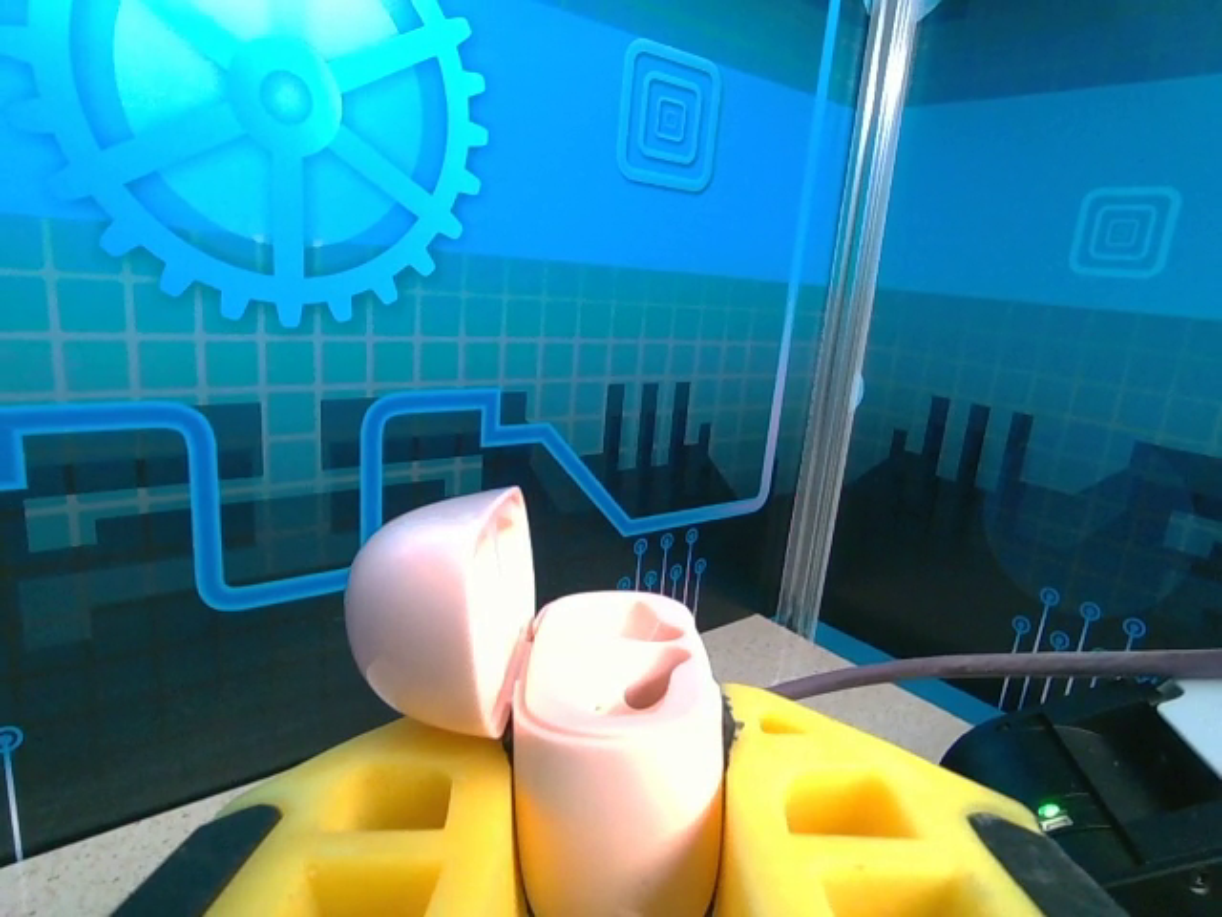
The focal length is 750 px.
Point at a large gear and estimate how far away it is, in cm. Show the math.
Position in the image: (294, 125)
Edges: (67, 163), (466, 163)
Apparent size = 466 − 67 = 399 px
Physical size ≈ 24.8 cm
Distance = focal length × physical size / apparent size = 750 × 24.8 / 399 = 46.6 cm
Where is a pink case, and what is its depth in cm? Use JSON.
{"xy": [604, 677], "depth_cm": 7.5}
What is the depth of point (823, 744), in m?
0.074
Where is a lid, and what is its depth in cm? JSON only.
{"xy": [440, 600], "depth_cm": 7.1}
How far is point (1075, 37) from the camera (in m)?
0.662
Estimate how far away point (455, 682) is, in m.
0.071
